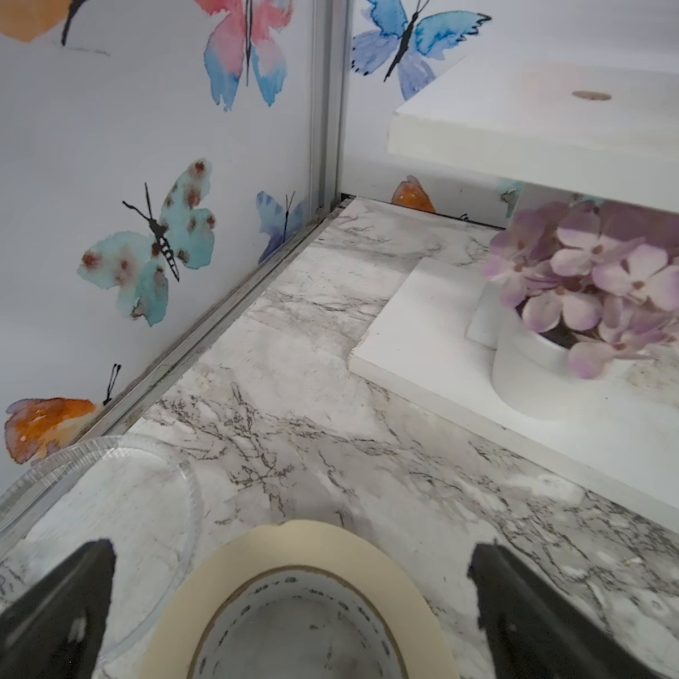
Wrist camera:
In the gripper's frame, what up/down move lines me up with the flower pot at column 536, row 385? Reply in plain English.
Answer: The up/down move of the end effector in its own frame that lines it up with the flower pot at column 536, row 385 is 1.1 in down.
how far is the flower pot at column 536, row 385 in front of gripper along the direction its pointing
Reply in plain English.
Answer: Along where the gripper points, the separation between its tips and the flower pot at column 536, row 385 is 4.7 in.
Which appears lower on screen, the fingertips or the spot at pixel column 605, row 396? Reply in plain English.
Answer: In the photo, the fingertips appear lower than the spot at pixel column 605, row 396.
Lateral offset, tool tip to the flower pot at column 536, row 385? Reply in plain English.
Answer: The horizontal offset in the image from the tool tip to the flower pot at column 536, row 385 is 5.4 in to the right.
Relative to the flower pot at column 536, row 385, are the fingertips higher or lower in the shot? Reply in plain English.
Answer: The fingertips are lower in the shot.
